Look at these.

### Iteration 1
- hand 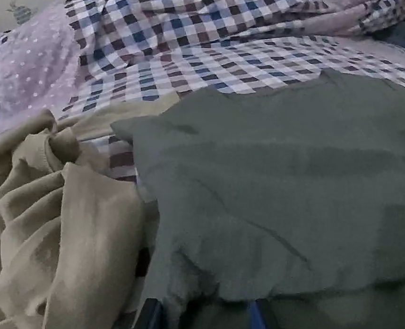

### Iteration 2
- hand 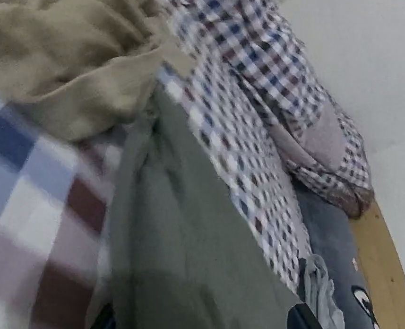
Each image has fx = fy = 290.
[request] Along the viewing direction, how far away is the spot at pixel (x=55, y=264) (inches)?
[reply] Maybe 3.7 in.
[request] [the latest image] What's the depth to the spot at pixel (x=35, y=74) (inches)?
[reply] Looks like 4.8 in.
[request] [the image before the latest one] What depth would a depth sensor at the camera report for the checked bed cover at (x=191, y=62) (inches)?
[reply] I'd estimate 22.4 in.
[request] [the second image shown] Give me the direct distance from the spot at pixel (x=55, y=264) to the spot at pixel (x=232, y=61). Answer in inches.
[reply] ~29.5 in
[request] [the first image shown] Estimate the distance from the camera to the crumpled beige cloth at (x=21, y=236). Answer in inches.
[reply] I'd say 6.0 in.
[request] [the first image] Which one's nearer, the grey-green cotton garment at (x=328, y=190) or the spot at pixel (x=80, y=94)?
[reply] Looks like the grey-green cotton garment at (x=328, y=190).
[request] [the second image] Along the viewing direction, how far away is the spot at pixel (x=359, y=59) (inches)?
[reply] Estimated at 48.4 in.
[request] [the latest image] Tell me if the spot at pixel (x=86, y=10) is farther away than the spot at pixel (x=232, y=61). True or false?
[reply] false
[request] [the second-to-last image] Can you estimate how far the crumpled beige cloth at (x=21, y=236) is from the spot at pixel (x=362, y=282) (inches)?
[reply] About 7.8 in.
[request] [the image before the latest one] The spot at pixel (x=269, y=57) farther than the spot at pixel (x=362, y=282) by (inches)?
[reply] The spot at pixel (x=269, y=57) sits 16.6 in further back.
